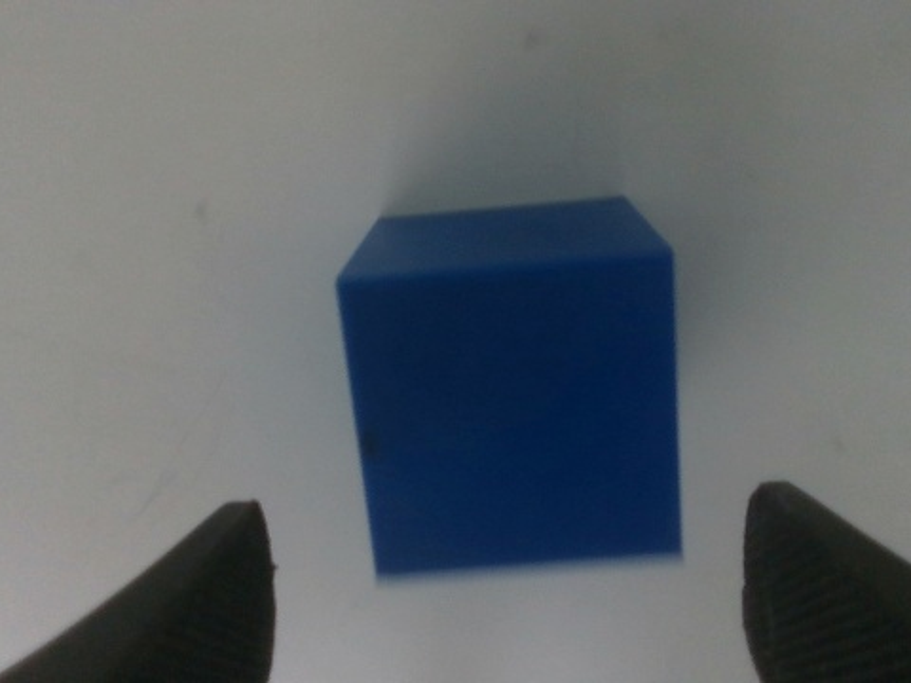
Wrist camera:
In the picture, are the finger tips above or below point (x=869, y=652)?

above

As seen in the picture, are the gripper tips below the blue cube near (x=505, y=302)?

yes

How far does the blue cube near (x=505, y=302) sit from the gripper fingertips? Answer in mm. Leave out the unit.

39

